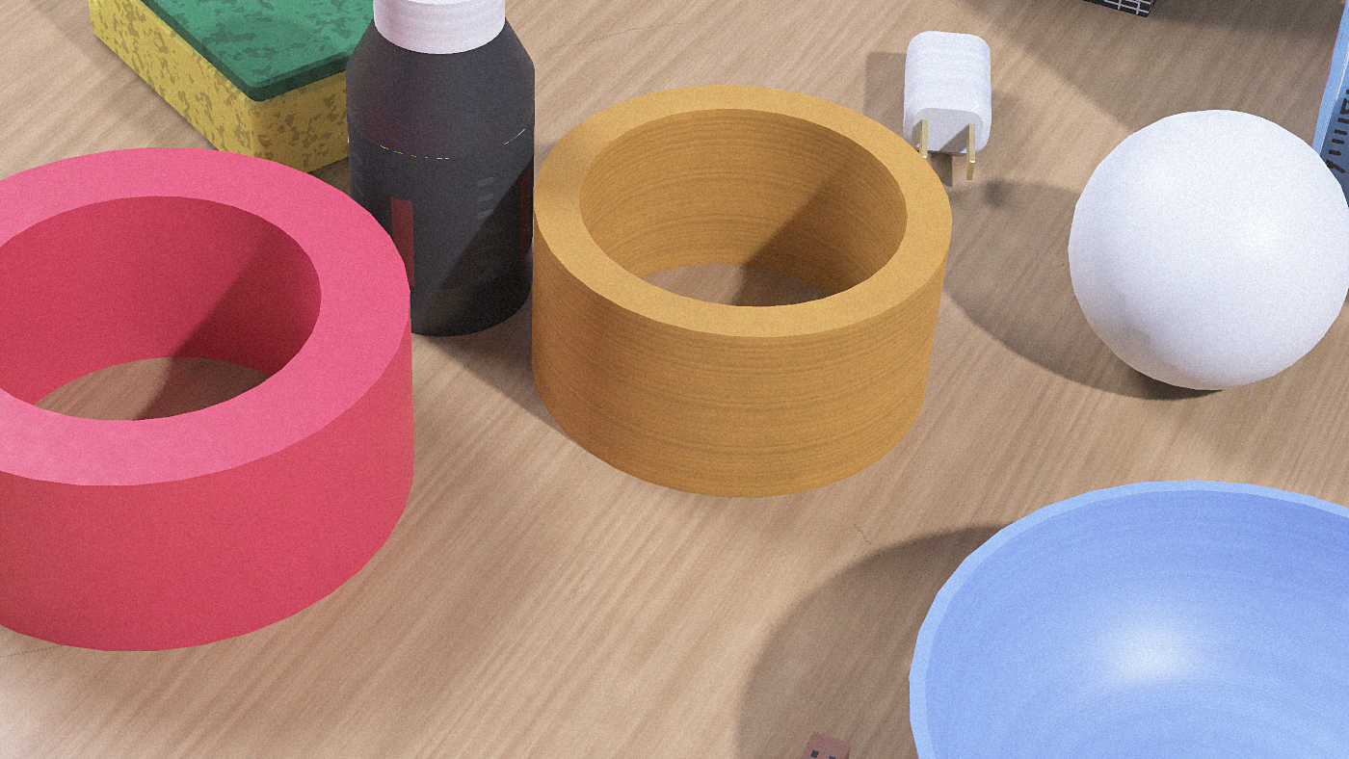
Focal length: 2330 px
What is the depth value of the ball at column 1210, row 249? (in mm) Just the number. Answer: 524
Guess how far the charger at column 947, row 94 is from the lens. (in mm) Just the number. Answer: 627
The spot at column 629, row 485 — depth? (in mm) Just the number. Answer: 533
Judging by depth only, is the spot at column 1147, row 349 nearer to the viewer than the spot at column 219, row 467? Reply YES or NO. Answer: NO
The spot at column 1147, row 349 is how far from the charger at column 947, row 94? (in mm) Just the number. Answer: 116
How far off is the spot at column 347, row 352 from whoever took this picture? (in mm) Just the number. Answer: 490
